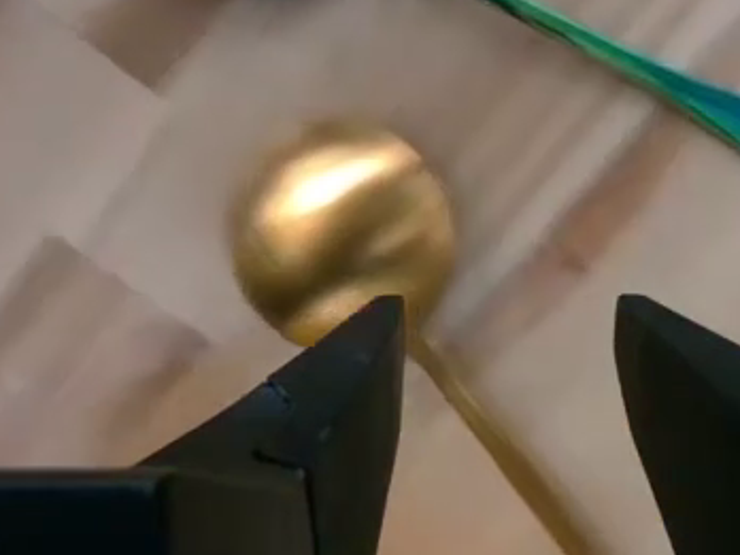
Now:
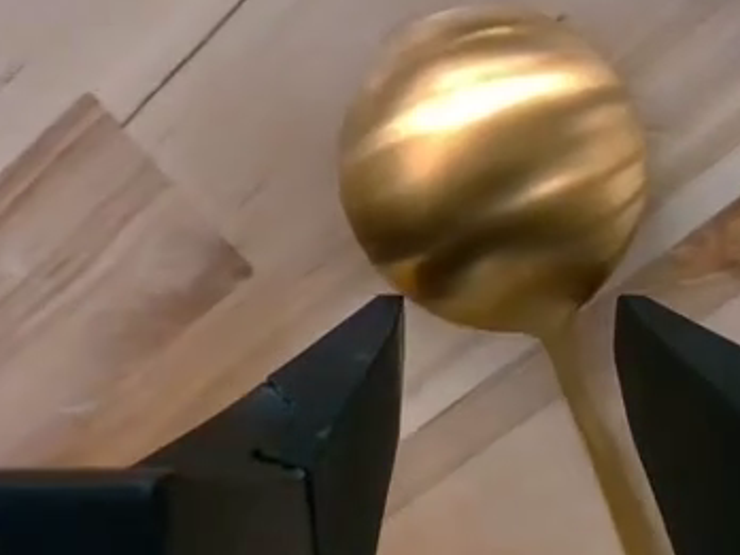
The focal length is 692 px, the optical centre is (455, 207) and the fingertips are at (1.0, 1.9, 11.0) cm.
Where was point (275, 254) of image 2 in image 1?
[225, 327]
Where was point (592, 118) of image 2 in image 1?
[411, 183]
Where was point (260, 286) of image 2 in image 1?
[217, 353]
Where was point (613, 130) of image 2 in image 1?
[427, 189]
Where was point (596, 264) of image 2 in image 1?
[433, 292]
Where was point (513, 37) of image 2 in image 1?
[343, 135]
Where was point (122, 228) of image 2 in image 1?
[98, 333]
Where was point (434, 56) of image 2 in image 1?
[289, 159]
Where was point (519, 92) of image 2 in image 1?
[357, 174]
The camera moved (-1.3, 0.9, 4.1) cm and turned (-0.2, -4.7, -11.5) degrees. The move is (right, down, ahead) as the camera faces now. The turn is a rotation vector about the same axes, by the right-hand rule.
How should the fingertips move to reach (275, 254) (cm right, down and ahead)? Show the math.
Same point in image 1: (225, 327)
Lens distortion: small
With the camera's turn undone = (225, 327) rotated by (0.2, 4.7, 11.5) degrees = (268, 280)
Parallax in y = 280 − 254 = 26 px
Pixels from centre = 280 − 207 = 73 px
Depth = (focal length × move down − pixels from centre × move ahead) ÷ parallax = (692 × 0.9 − 73 × 4.1) ÷ 26 = (622.8 − 299.3) ÷ 26 = 323.5 ÷ 26 = 12.4 cm
Right of the camera = (x − centre x) × depth ÷ focal length = (275 − 455) × 12.4 ÷ 692 = -3.2 cm
Down from the camera = (y − centre y) × depth ÷ focal length = (254 − 207) × 12.4 ÷ 692 = 0.8 cm
From the fingertips = (right, down, depth) − fingertips = (-3.2, 0.8, 12.4) − (1.0, 1.9, 11.0) = (-4.2, -1.1, 1.4) cm
Between the fingers? no
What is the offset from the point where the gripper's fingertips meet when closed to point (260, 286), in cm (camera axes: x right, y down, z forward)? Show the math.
Same point in image 1: (217, 353)
Lens distortion: small
With the camera's turn undone = (217, 353) rotated by (0.2, 4.7, 11.5) degrees = (255, 303)
Parallax in y = 303 − 286 = 17 px
Pixels from centre = 303 − 207 = 96 px
Depth = (focal length × move down − pixels from centre × move ahead) ÷ parallax = (692 × 0.9 − 96 × 4.1) ÷ 17 = (622.8 − 393.6) ÷ 17 = 229.2 ÷ 17 = 13.5 cm
Right of the camera = (x − centre x) × depth ÷ focal length = (260 − 455) × 13.5 ÷ 692 = -3.8 cm
Down from the camera = (y − centre y) × depth ÷ focal length = (286 − 207) × 13.5 ÷ 692 = 1.5 cm
From the fingertips = (right, down, depth) − fingertips = (-3.8, 1.5, 13.5) − (1.0, 1.9, 11.0) = (-4.8, -0.4, 2.5) cm
Between the fingers? no
